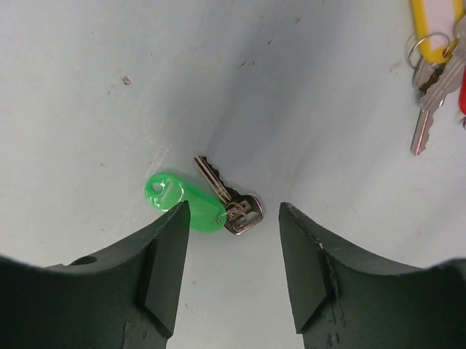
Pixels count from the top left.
In standard pixel coordinates, does the green tag at pixel 165,190 have a smaller x-coordinate than the silver key at pixel 450,80?

yes

To wedge a folded napkin into the gap between the silver key at pixel 450,80 and the green tag at pixel 165,190, which side of the silver key at pixel 450,80 should it go against, from the camera's view: right or left?

left

